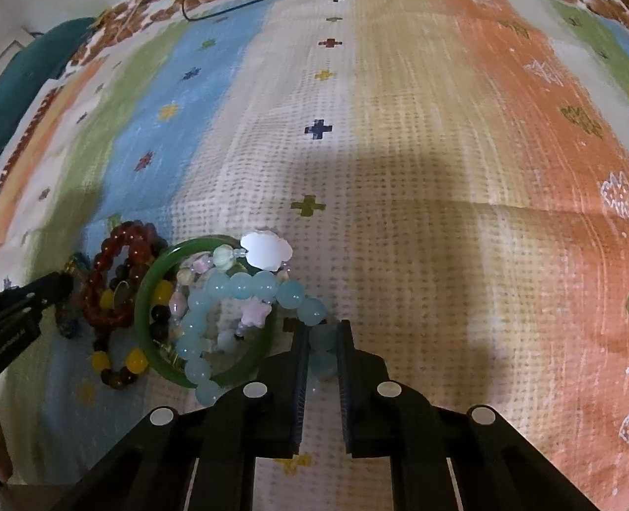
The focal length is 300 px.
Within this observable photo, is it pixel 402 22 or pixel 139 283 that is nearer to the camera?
pixel 139 283

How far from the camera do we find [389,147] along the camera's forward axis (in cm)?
15.4

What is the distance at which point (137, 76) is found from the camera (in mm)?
285

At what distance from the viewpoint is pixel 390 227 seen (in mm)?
135

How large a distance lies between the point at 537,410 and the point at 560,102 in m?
0.211

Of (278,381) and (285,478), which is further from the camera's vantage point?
(285,478)

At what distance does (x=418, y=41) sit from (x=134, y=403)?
326 mm

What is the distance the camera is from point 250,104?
0.197 metres

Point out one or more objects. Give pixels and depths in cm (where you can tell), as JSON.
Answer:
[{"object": "pale blue bead bracelet", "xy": [239, 286]}, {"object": "green bangle", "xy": [146, 292]}, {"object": "white shell charm", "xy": [266, 249], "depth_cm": 12.8}]

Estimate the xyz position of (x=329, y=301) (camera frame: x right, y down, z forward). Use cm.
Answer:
(0.6, 2.0, 12.8)

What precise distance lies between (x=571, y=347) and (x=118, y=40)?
31.11 inches

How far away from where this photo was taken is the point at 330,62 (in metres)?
0.201

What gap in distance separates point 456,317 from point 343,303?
4.8 cm

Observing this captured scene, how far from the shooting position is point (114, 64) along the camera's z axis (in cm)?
34.2

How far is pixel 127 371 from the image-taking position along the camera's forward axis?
13.4cm

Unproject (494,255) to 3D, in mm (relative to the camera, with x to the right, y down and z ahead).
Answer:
(80, 0, 119)

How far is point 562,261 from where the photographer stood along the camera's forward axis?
10.9 centimetres

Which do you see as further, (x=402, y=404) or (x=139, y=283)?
(x=139, y=283)
